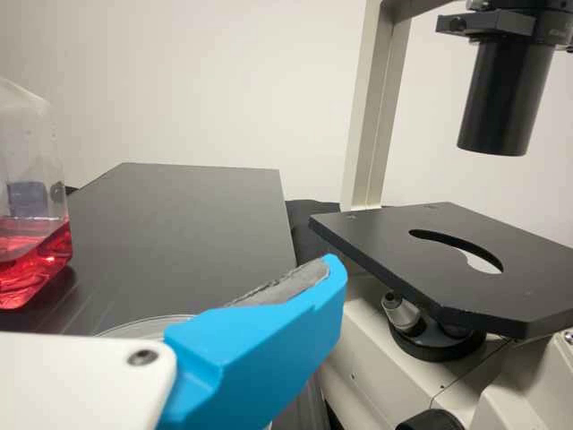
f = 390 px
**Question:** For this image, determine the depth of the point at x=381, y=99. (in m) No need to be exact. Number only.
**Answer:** 0.39

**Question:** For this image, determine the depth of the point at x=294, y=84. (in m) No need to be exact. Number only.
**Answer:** 0.97

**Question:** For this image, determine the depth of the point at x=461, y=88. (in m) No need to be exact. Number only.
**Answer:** 1.01

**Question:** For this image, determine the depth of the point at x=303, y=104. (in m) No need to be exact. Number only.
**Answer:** 0.99

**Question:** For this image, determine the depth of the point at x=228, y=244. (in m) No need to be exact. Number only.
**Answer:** 0.35

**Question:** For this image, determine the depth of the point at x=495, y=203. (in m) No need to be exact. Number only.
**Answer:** 1.08

